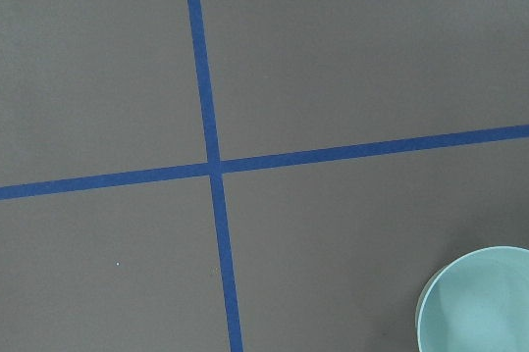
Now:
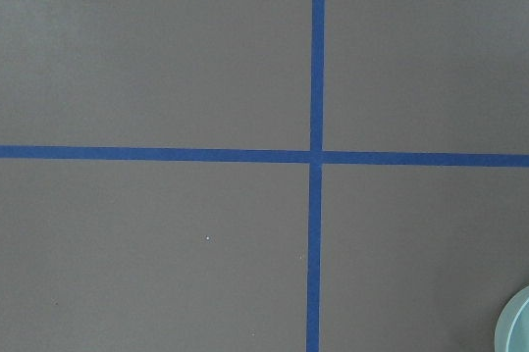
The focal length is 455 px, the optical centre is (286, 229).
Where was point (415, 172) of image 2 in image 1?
[316, 169]
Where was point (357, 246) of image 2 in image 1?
[269, 251]
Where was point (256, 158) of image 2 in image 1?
[155, 177]
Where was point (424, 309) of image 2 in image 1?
[344, 305]
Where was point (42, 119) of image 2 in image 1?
out of view
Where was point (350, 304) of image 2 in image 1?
[270, 310]
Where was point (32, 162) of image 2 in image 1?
out of view
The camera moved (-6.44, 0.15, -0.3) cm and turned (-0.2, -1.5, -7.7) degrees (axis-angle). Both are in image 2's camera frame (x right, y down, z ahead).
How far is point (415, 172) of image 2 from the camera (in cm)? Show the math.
In image 1: (316, 169)
Lens distortion: small
With the camera's turn undone = (316, 169) rotated by (0.2, 1.5, 7.7) degrees = (336, 173)
Shift in x = 336 - 415 = -79 px
Pixels from centre = 336 - 286 = 50 px
Depth = (focal length * move right - pixels from centre * move ahead) / shift = (455 * (-6.44) - 50 * (-0.3)) / (-79) = (-2930.2 - (-15)) / (-79) = -2915.2 / (-79) = 36.9 cm
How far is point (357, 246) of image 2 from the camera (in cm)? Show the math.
In image 1: (269, 251)
Lens distortion: small
With the camera's turn undone = (269, 251) rotated by (0.2, 1.5, 7.7) degrees = (278, 248)
Shift in x = 278 - 357 = -79 px
Pixels from centre = 278 - 286 = -8 px
Depth = (focal length * move right - pixels from centre * move ahead) / shift = (455 * (-6.44) - (-8) * (-0.3)) / (-79) = (-2930.2 - 2.4) / (-79) = -2932.6 / (-79) = 37.1 cm
